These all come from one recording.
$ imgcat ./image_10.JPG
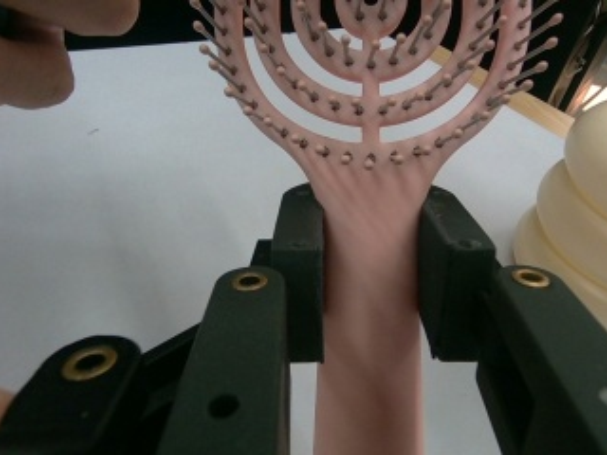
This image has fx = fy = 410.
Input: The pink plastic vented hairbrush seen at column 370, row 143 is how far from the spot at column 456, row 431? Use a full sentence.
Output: distance from the spot at column 456, row 431 to the pink plastic vented hairbrush seen at column 370, row 143 is roughly 14.1 cm
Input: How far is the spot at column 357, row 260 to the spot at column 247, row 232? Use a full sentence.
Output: A string stretched from the spot at column 357, row 260 to the spot at column 247, row 232 would measure 16.3 cm.
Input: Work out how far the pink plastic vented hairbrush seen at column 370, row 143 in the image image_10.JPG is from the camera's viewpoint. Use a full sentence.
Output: Relative to the camera, the pink plastic vented hairbrush seen at column 370, row 143 in the image image_10.JPG sits at a depth of 9.2 cm.
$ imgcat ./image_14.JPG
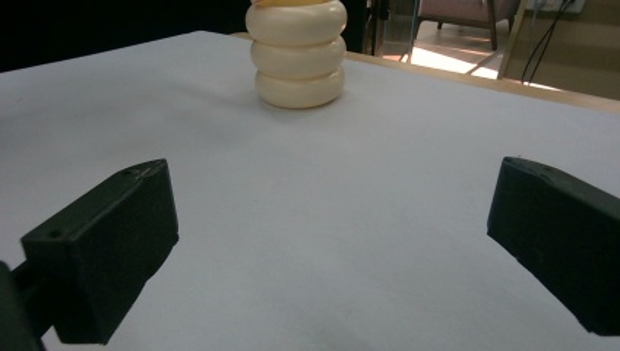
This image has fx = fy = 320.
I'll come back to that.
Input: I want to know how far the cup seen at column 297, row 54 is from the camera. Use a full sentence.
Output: The range from the camera to the cup seen at column 297, row 54 is 31.0 cm.
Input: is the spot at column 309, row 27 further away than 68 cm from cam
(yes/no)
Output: No.
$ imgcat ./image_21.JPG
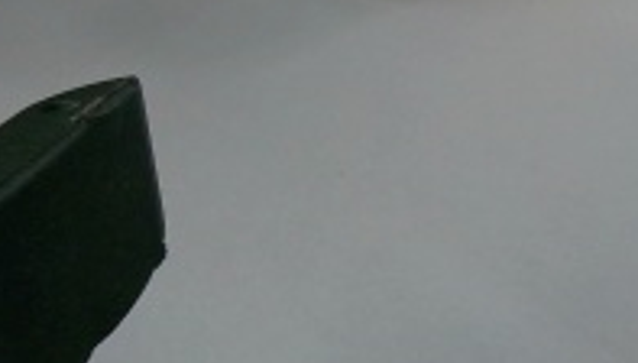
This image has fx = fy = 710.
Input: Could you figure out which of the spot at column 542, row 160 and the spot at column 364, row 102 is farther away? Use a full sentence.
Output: Of the spot at column 542, row 160 and the spot at column 364, row 102, the one with the larger depth is the spot at column 364, row 102.
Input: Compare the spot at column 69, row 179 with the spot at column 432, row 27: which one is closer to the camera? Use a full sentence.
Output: Of the spot at column 69, row 179 and the spot at column 432, row 27, the shallower in depth is the spot at column 69, row 179.
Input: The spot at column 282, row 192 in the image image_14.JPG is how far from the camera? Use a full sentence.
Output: The spot at column 282, row 192 in the image image_14.JPG lies at roughly 23.0 cm from the camera.
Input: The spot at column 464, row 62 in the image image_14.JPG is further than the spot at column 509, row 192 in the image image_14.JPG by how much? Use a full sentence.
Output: Taking the spot at column 509, row 192 in the image image_14.JPG as the reference, the spot at column 464, row 62 in the image image_14.JPG is farther away by 261.5 cm.
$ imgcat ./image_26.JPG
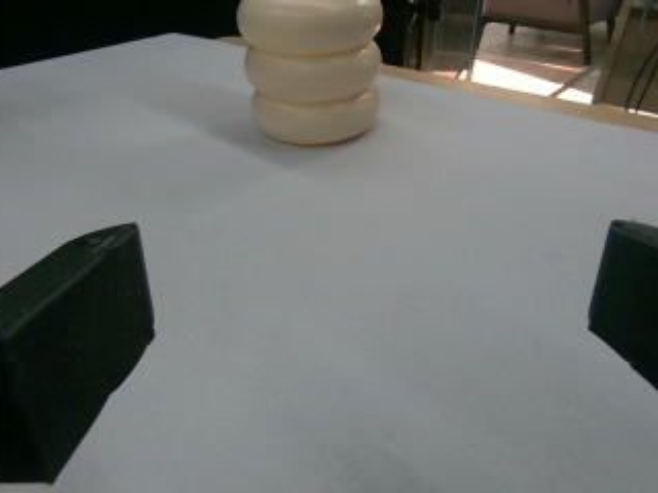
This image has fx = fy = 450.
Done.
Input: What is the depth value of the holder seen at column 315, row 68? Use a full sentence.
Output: The camera depth at the holder seen at column 315, row 68 is 30.4 cm.
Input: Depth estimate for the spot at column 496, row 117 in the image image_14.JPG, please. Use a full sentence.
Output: The estimated depth of the spot at column 496, row 117 in the image image_14.JPG from the camera is 31.0 cm.
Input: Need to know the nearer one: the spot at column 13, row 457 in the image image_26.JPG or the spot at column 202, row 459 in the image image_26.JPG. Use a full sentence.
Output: From the camera's viewpoint, the closer of the spot at column 13, row 457 in the image image_26.JPG and the spot at column 202, row 459 in the image image_26.JPG is the spot at column 13, row 457 in the image image_26.JPG.
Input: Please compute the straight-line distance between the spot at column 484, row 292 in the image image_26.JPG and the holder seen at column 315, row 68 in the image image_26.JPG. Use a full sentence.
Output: In the real scene, the spot at column 484, row 292 in the image image_26.JPG and the holder seen at column 315, row 68 in the image image_26.JPG are separated by 19.1 cm, point to point.
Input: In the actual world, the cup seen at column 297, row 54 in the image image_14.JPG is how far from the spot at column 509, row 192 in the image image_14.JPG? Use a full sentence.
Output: Going straight from the cup seen at column 297, row 54 in the image image_14.JPG to the spot at column 509, row 192 in the image image_14.JPG covers 26.5 cm.
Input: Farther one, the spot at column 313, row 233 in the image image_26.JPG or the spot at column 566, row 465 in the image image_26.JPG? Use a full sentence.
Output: Between the spot at column 313, row 233 in the image image_26.JPG and the spot at column 566, row 465 in the image image_26.JPG, the object deeper in the scene is the spot at column 313, row 233 in the image image_26.JPG.
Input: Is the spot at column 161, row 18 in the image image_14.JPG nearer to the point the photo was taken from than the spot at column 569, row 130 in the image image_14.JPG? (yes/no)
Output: No.
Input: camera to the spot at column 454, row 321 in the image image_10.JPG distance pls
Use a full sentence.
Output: The camera depth at the spot at column 454, row 321 in the image image_10.JPG is 8.0 cm.
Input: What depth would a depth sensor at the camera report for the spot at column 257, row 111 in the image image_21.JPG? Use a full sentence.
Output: The distance from the camera to the spot at column 257, row 111 in the image image_21.JPG is 26.2 cm.
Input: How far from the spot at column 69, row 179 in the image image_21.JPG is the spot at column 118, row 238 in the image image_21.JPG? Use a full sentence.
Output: The direct distance between the spot at column 118, row 238 in the image image_21.JPG and the spot at column 69, row 179 in the image image_21.JPG works out to 1.2 cm.
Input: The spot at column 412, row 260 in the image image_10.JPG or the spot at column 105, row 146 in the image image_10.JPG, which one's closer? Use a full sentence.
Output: For the spot at column 105, row 146 in the image image_10.JPG versus the spot at column 412, row 260 in the image image_10.JPG, closer to the camera is the spot at column 412, row 260 in the image image_10.JPG.
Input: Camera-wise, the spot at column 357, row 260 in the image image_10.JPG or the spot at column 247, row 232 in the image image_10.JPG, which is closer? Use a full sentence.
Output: The spot at column 357, row 260 in the image image_10.JPG and the spot at column 247, row 232 in the image image_10.JPG differ in depth, and the closer of them is the spot at column 357, row 260 in the image image_10.JPG.
